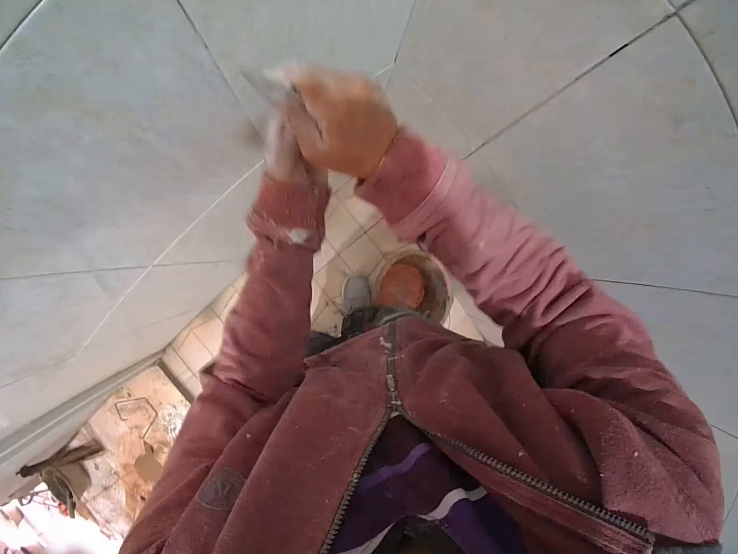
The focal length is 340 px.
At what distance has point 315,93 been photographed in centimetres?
19.2

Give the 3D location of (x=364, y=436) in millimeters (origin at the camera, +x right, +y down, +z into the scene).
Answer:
(-1, 111, 217)

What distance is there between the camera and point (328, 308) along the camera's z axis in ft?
3.92

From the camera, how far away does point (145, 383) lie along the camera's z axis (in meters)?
1.08

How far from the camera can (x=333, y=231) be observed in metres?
1.19

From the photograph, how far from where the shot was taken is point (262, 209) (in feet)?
1.06

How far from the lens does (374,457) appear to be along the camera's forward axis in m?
0.20

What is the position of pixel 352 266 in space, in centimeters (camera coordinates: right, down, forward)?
(-5.9, -3.8, 121.2)

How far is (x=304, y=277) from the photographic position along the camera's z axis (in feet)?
1.09

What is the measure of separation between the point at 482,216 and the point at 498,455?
0.560ft

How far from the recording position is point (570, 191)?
353 mm

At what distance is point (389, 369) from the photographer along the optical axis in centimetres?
29.2

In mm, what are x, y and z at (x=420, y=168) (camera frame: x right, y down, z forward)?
(39, -80, 239)
